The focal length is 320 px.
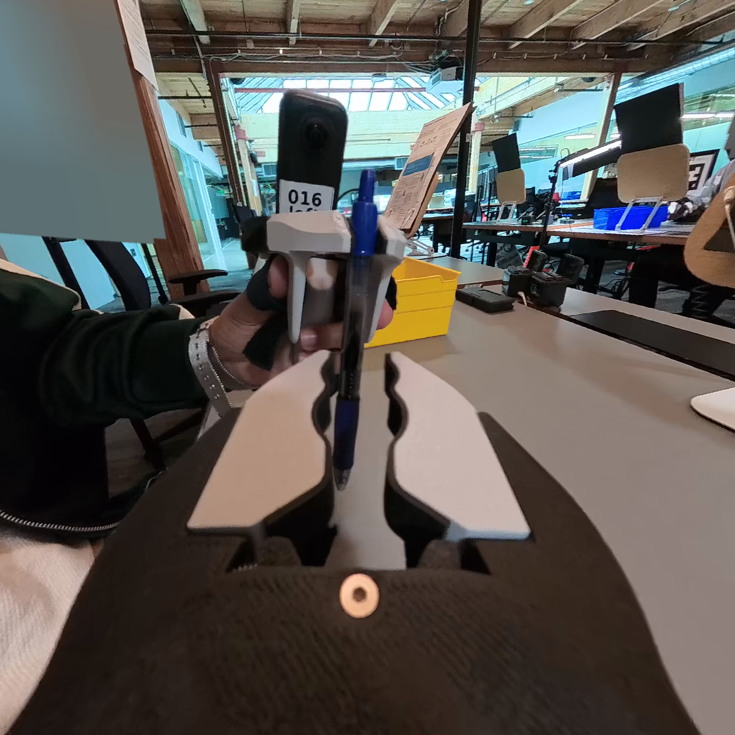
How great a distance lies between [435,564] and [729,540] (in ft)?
0.89

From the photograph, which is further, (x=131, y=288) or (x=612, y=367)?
(x=131, y=288)

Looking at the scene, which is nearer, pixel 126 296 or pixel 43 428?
pixel 43 428

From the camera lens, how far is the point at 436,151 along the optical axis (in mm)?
1159

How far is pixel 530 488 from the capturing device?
0.241ft

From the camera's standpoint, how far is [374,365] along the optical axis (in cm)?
45.9

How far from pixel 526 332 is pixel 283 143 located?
46.3 centimetres

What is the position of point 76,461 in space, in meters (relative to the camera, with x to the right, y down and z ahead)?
(-0.285, 0.092, 0.307)

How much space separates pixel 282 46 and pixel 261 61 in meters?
0.37

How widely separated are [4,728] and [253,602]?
22.7 cm

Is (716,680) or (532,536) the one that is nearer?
(532,536)

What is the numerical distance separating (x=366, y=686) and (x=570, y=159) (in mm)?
2482

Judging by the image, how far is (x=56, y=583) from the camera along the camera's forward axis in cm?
20.4

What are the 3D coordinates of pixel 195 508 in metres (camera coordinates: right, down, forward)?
(-0.036, 0.029, 0.066)

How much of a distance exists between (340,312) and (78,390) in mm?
255

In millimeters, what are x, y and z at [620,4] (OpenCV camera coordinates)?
(3695, -5323, 4909)

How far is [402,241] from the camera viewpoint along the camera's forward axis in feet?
0.41

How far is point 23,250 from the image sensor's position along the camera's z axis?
295.1 cm

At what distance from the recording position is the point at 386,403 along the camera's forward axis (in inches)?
14.48

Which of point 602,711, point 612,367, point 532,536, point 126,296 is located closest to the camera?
point 602,711

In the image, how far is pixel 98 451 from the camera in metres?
0.35

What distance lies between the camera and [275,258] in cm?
15.7

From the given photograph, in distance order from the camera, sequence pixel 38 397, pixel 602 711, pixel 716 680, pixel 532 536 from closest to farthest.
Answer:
pixel 602 711 < pixel 532 536 < pixel 716 680 < pixel 38 397
